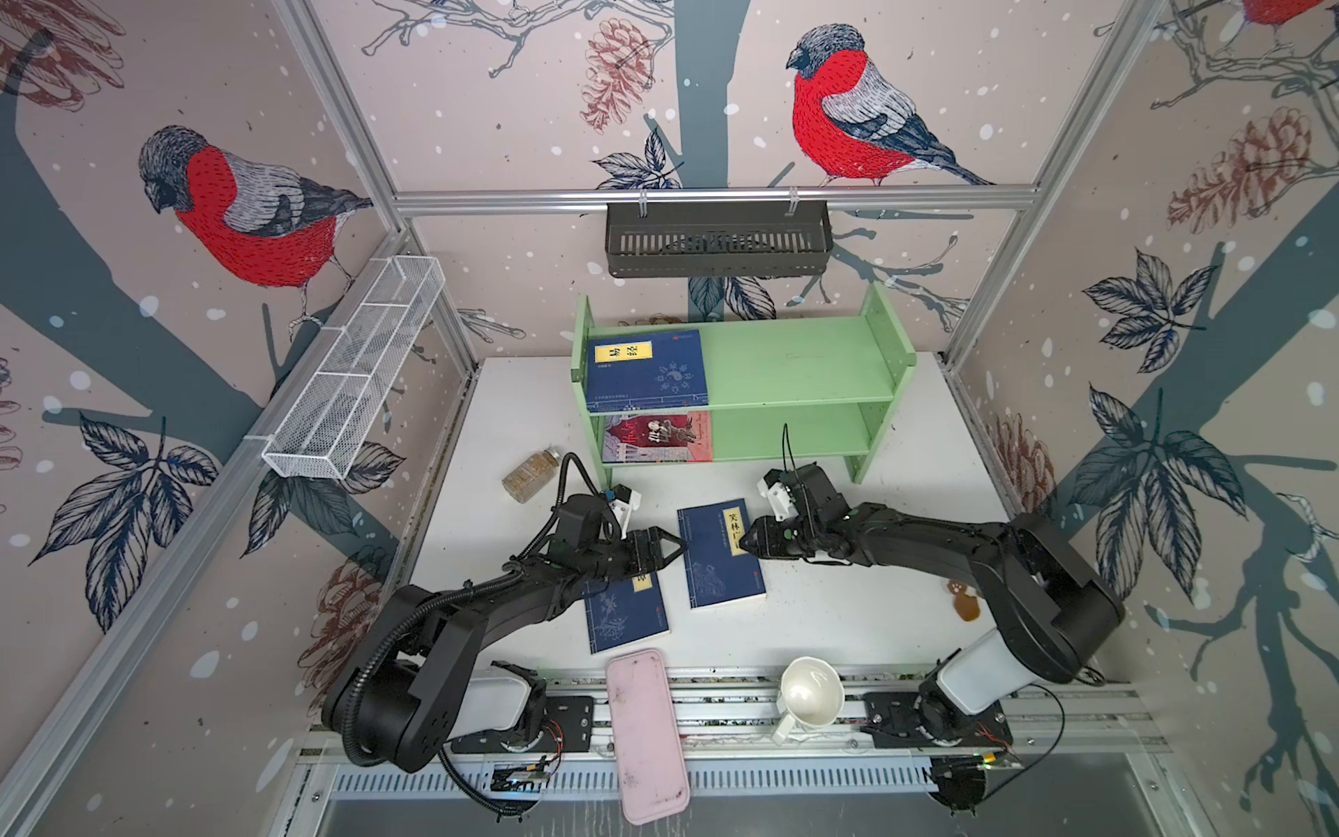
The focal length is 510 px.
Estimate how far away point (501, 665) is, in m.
0.668
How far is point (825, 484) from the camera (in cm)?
73.8
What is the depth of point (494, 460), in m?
1.050
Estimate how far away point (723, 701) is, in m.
0.775
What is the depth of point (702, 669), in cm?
81.3
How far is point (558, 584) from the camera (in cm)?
64.0
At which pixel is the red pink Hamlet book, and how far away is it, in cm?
(641, 437), 92.5 cm
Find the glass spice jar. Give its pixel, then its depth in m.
(522, 483), 0.959 m
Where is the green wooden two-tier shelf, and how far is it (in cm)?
(772, 397), 79.0 cm
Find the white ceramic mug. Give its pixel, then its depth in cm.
(812, 692), 75.8 cm
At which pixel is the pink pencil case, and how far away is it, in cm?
(645, 715), 73.1 cm
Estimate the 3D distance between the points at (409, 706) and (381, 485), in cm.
62.1
